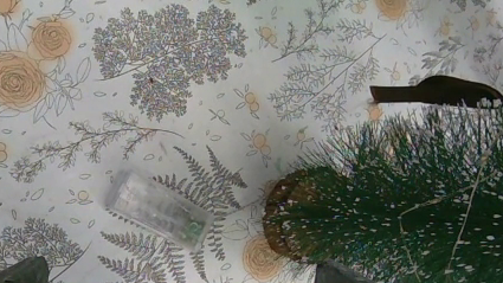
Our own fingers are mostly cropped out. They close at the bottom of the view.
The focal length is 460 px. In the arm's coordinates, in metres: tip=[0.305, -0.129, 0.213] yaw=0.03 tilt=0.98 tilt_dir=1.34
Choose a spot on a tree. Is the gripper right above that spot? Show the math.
Tree: at (437, 203)
Spot straight below the gripper: (80, 251)
Gap right in the image ≈ 0.116 m
Gap up in the image ≈ 0.027 m
Image right, in the arm's axes = (cos(yaw), sin(yaw)) = (cos(0.03), sin(0.03)) = (1.000, 0.030)
Image up, in the arm's axes = (-sin(yaw), cos(yaw)) = (-0.030, 1.000)
Move = gap right × image right + gap up × image up = 0.116 × (1.000, 0.030) + 0.027 × (-0.030, 1.000) = (0.115, 0.030) m
Target = tip + move = (0.305, -0.129) + (0.115, 0.030) = (0.420, -0.099) m
Length of the move = √(0.115² + 0.030²) = 0.119 m
Lined up (within 0.02 m)? 0.119 ≥ 0.02, so no
